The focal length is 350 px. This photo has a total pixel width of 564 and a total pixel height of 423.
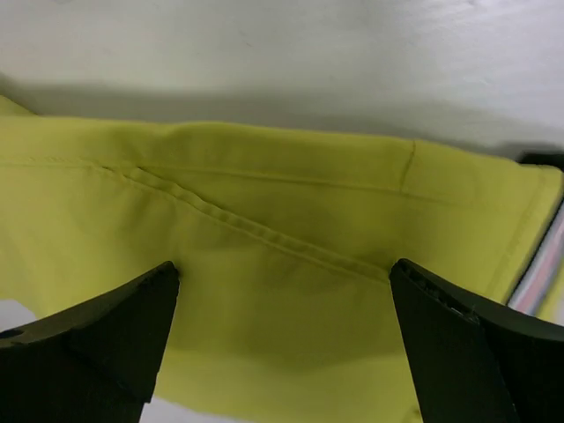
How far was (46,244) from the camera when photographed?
0.172 meters

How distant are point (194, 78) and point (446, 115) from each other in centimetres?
12.5

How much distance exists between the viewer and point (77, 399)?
0.252ft

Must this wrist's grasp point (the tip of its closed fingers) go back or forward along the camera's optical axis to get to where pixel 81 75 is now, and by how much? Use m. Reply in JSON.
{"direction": "forward", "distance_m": 0.043}

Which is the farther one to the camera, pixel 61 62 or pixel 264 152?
pixel 61 62

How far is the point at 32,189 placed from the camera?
16.3 centimetres

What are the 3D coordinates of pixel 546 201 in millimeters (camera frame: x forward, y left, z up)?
(140, -107, 5)

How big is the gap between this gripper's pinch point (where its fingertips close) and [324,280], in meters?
0.020

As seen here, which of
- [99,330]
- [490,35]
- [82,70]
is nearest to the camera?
[99,330]

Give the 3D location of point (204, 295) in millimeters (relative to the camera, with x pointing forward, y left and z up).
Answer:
(160, 38, -38)

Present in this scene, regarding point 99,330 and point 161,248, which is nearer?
point 99,330

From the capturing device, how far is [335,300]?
0.507ft

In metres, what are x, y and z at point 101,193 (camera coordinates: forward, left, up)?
(0.153, 0.082, 0.009)

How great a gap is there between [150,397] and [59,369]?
0.180ft

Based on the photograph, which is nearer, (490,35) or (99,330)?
(99,330)

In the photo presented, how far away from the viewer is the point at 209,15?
16.1 cm

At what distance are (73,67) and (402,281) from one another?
203 millimetres

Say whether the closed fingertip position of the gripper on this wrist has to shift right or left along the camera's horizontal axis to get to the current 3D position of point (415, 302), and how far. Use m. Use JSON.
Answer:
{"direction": "right", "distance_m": 0.047}

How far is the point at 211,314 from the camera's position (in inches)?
6.39

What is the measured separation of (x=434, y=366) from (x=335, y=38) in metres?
0.136

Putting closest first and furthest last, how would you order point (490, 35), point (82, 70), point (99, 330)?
1. point (99, 330)
2. point (490, 35)
3. point (82, 70)

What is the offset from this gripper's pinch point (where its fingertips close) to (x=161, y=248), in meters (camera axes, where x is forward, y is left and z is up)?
(0.007, 0.054, 0.008)

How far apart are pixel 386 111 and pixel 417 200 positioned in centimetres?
5.0

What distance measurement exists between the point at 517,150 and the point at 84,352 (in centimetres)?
18.5

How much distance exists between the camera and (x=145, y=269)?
0.523 ft

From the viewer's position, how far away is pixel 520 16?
0.442 feet

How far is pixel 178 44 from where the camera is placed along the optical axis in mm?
171
